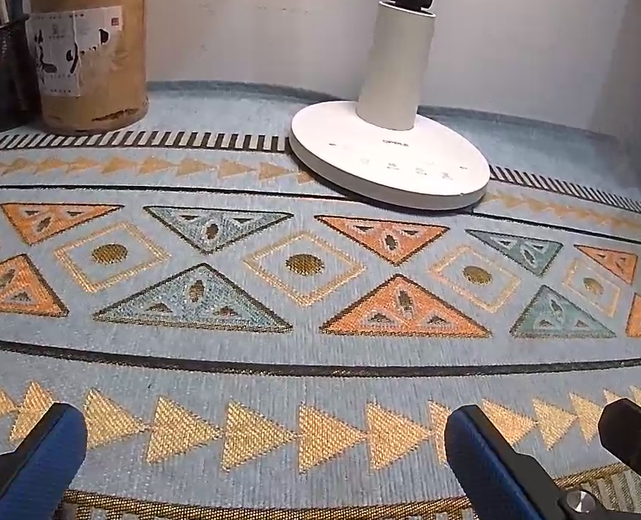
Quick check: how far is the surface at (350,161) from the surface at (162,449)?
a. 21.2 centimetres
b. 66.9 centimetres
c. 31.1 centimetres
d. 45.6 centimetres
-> a
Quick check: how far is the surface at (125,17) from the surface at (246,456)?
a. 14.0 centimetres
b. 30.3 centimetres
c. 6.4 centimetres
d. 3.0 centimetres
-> b
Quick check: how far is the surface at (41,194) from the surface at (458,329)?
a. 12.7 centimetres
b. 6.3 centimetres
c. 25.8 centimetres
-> c
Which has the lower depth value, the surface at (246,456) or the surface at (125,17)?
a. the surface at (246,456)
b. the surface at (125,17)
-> a
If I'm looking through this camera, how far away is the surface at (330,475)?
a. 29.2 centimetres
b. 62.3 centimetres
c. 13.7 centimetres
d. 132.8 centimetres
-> c
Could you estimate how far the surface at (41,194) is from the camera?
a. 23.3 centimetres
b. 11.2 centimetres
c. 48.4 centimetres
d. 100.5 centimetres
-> a
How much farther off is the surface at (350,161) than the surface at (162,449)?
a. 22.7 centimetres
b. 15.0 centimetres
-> b
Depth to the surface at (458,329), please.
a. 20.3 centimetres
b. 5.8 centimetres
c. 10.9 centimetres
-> a
